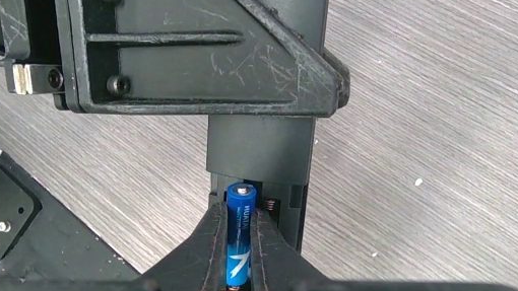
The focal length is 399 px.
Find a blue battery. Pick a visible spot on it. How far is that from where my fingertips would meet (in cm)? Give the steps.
Where the fingertips would meet: at (238, 217), depth ≈ 14.9 cm
Blue battery: at (240, 254), depth ≈ 14.3 cm
Ahead = object depth - fingertip depth = 14.3 - 14.9 = -0.6 cm
Right of the fingertips ≈ 0.1 cm
Down from the fingertips ≈ 1.2 cm
Total distance = sqrt(ahead^2 + right^2 + down^2) = sqrt((-0.6)^2 + 0.1^2 + 1.2^2) = 1.3 cm
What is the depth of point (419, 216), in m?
0.29
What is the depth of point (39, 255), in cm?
35.3
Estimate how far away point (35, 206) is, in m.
0.35
